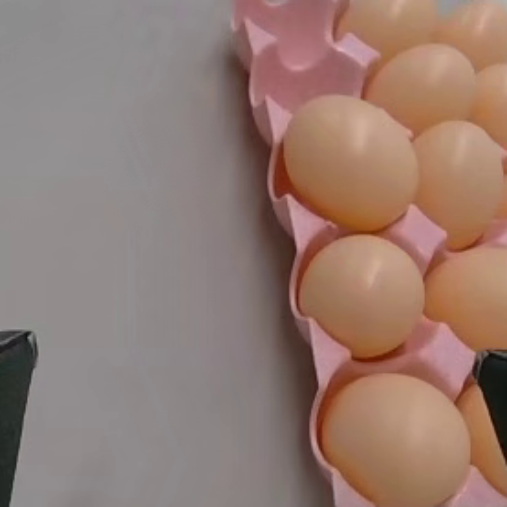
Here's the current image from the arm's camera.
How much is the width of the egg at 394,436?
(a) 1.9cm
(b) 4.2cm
(b)
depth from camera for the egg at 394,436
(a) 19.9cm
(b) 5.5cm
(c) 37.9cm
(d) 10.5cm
(a)
